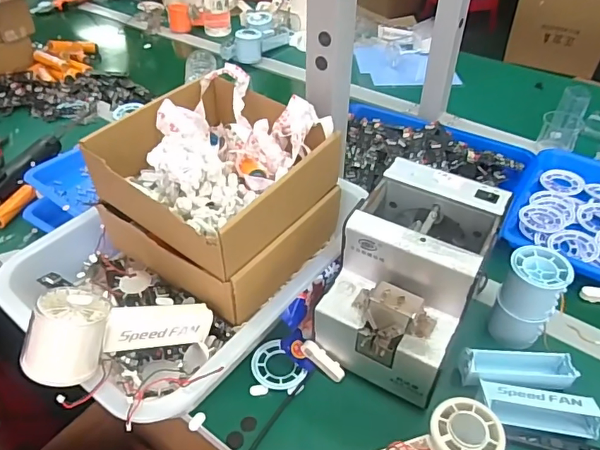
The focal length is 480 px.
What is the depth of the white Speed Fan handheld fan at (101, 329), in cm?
42.7
